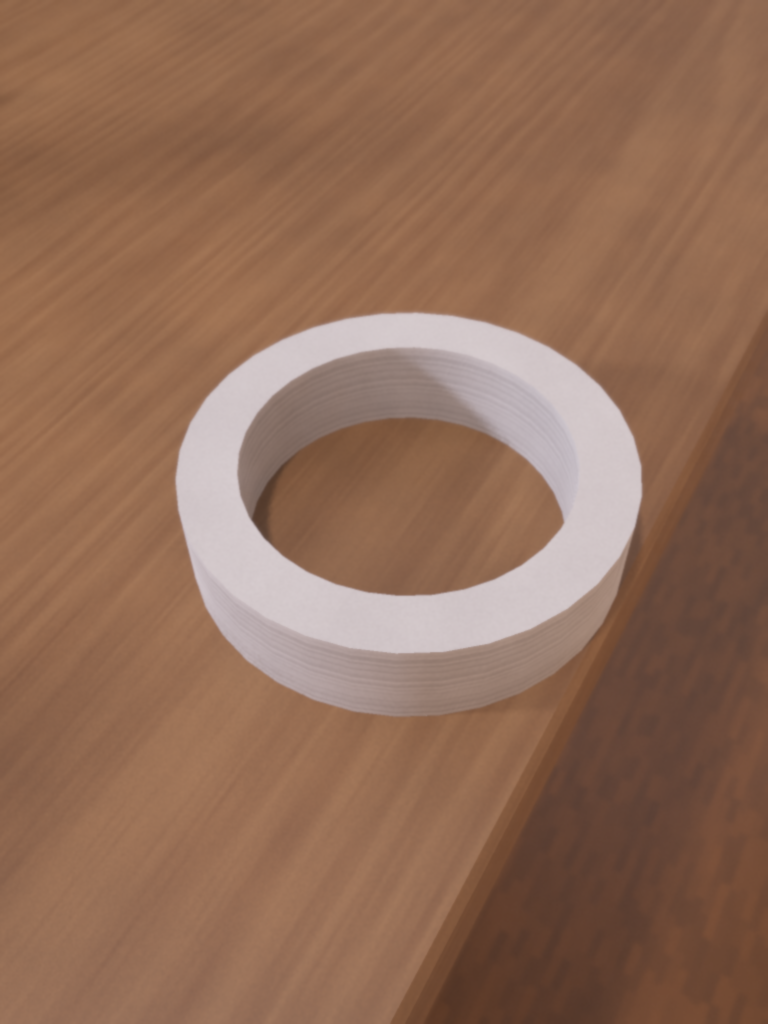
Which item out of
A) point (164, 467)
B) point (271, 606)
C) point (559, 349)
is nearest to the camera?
point (271, 606)

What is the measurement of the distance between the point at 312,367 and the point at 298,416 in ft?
0.045

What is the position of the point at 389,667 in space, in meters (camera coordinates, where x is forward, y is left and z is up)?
(0.198, -0.001, -0.030)

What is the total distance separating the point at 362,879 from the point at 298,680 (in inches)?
1.67

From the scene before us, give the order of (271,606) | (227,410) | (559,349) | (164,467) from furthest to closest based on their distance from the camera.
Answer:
(559,349) → (164,467) → (227,410) → (271,606)

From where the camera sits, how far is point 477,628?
197 mm

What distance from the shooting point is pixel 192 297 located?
1.001ft

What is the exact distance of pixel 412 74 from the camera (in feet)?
1.295

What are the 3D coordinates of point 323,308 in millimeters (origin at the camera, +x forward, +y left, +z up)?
(301, 18, 60)

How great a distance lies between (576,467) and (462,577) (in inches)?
1.42

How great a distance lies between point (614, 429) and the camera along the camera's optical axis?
232mm

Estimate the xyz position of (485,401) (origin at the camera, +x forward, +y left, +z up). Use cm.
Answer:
(25.8, -2.6, 2.8)

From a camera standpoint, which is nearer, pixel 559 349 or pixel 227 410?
pixel 227 410

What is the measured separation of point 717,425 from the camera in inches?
10.78

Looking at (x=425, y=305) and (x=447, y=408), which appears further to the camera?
(x=425, y=305)

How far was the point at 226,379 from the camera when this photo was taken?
0.245m

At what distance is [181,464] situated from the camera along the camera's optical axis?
0.227 m

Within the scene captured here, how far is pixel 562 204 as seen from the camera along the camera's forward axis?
0.335 m

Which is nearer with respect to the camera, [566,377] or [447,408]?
[566,377]

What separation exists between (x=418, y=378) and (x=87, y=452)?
0.287 ft

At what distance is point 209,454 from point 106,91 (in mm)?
228

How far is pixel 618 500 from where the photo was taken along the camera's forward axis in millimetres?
218

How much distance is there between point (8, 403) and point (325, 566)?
0.105 m
